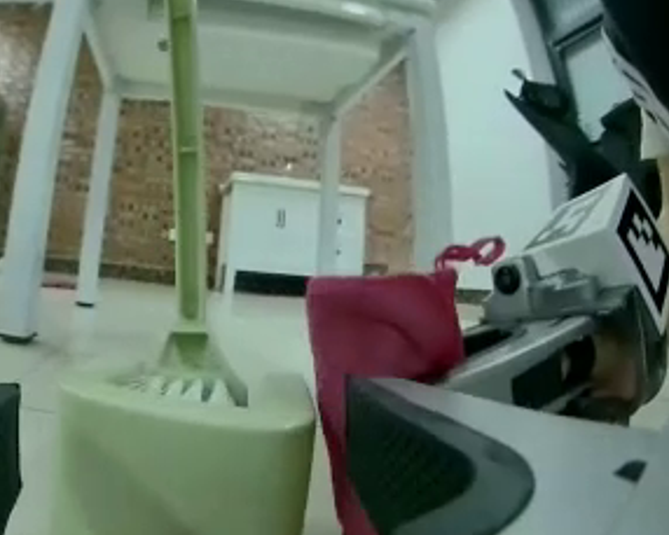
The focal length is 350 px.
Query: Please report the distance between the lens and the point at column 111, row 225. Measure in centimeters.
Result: 218
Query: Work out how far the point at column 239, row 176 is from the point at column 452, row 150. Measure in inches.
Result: 72
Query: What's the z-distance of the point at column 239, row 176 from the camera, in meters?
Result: 2.19
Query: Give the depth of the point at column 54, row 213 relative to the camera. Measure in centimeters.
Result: 197
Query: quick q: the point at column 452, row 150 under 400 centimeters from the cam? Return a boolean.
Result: True
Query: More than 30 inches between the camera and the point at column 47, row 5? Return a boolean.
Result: True
